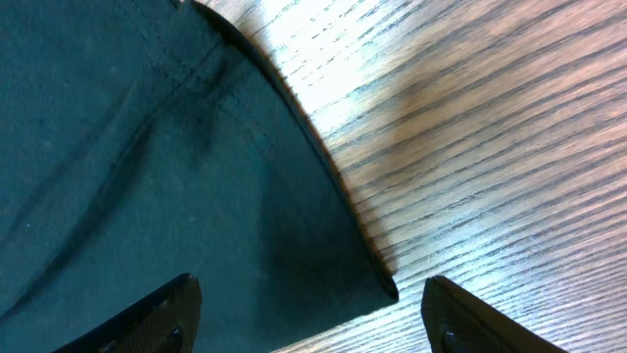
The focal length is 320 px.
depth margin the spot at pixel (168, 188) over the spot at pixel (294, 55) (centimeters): 2.7
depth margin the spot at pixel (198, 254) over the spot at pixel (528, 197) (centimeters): 3.8
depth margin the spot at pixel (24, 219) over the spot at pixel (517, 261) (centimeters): 4.3
